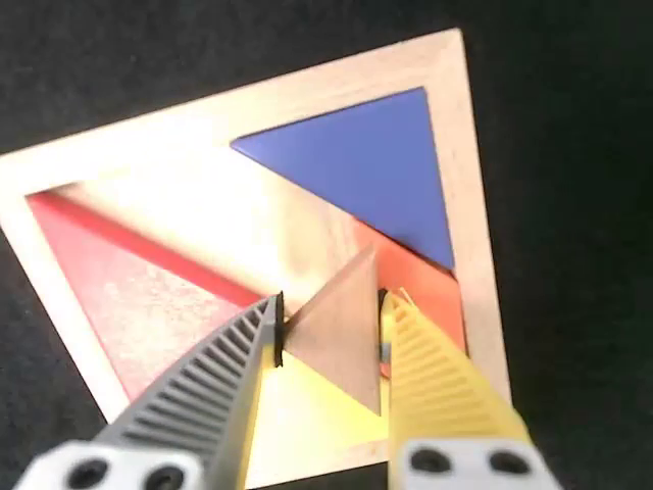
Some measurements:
Is the big blue triangle at pixel (379, 162) at less than 29 centimeters from the camera?
(A) No (B) Yes
(B)
Need depth of the big red triangle at pixel (132, 296) from the camera.
(A) 13.2 centimeters (B) 7.8 centimeters
(A)
How far away from the viewer does point (253, 263) sit?
(A) 6.4 centimeters (B) 4.5 centimeters (C) 9.2 centimeters (D) 13.1 centimeters
(D)
From the camera, how far is point (179, 180)?
(A) 2.1 centimeters (B) 6.8 centimeters (C) 12.2 centimeters (D) 3.8 centimeters
(C)
How far is point (593, 349) from where the picture was taken?
(A) 13.6 centimeters (B) 20.0 centimeters (C) 6.3 centimeters (D) 9.2 centimeters
(A)
